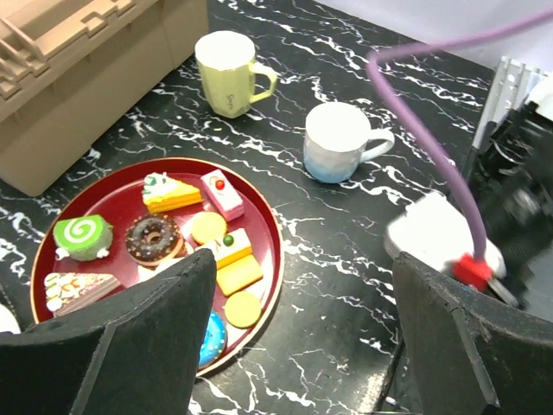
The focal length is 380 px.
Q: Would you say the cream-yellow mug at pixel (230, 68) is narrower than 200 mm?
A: yes
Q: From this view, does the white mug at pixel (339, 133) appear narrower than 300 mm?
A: yes
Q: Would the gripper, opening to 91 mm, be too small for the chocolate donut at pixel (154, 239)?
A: no
